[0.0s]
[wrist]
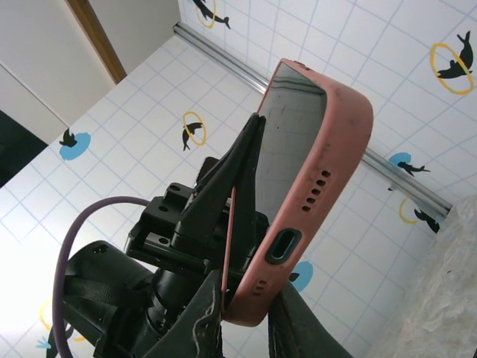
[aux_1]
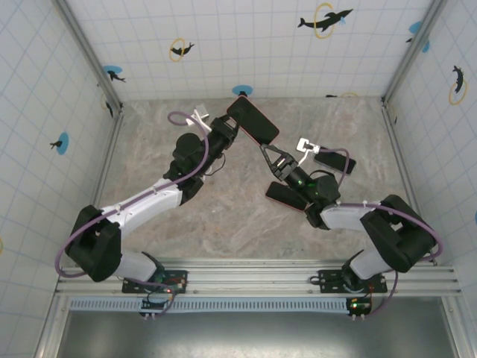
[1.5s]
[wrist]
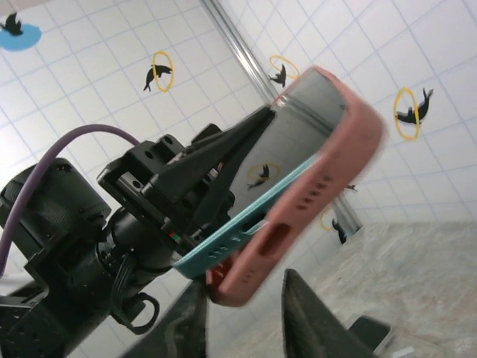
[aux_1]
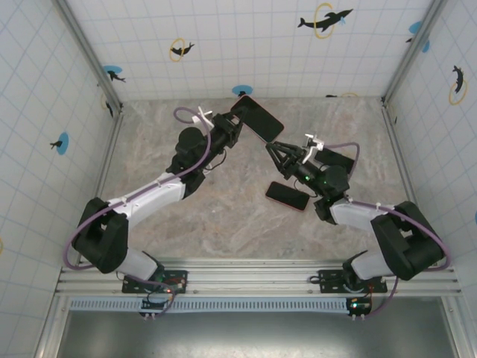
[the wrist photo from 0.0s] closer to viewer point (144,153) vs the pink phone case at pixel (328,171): The pink phone case at pixel (328,171)
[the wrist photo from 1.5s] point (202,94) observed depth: 32 inches
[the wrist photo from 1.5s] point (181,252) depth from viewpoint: 7 inches
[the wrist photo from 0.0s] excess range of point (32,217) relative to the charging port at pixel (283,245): 27 inches
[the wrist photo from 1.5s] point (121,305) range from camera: 8 inches
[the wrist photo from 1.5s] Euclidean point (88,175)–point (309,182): 29 inches
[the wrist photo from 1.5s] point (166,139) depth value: 9 inches
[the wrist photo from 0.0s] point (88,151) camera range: 31 inches
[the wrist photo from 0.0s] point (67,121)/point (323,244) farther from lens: Point (67,121)
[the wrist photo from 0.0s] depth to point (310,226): 3 inches
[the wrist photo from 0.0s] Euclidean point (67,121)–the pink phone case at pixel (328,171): 100 inches
